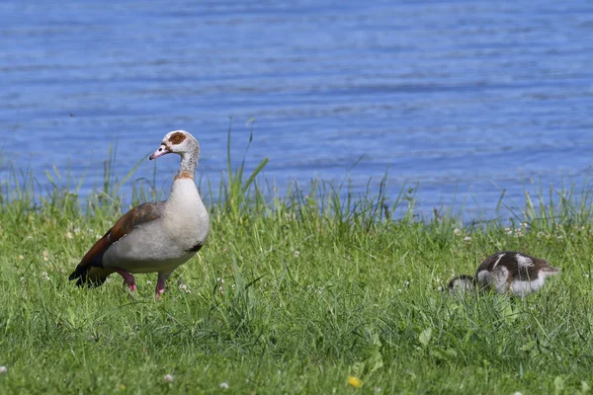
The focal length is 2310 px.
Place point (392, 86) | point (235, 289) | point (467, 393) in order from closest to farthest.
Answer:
point (467, 393) < point (235, 289) < point (392, 86)

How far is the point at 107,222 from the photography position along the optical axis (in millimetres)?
22437

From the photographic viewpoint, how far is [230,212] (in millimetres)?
22516

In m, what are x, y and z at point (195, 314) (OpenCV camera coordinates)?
(-0.63, 0.72, 14.30)

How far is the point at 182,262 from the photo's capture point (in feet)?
54.5

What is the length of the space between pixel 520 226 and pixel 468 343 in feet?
32.2

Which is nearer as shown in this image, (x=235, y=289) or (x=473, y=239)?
(x=235, y=289)

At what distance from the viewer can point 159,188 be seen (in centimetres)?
3067

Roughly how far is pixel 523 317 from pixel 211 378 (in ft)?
9.15

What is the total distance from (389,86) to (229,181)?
2089 cm

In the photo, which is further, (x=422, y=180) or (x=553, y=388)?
(x=422, y=180)

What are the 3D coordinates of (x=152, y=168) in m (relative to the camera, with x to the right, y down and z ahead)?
(-2.06, -0.42, 33.12)

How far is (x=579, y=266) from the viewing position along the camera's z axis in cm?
1789

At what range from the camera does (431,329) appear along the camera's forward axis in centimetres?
1296

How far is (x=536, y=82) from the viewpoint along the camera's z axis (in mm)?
43281

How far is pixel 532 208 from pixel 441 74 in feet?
80.8

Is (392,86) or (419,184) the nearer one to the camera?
(419,184)

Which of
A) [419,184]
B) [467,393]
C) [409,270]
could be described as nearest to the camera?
[467,393]

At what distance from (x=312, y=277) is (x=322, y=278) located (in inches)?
18.0

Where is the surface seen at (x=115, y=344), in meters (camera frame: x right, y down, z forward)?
(-1.04, 0.84, 13.27)

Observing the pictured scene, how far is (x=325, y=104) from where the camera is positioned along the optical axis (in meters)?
41.6

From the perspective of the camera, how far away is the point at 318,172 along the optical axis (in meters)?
32.4

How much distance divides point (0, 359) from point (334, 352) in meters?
1.93
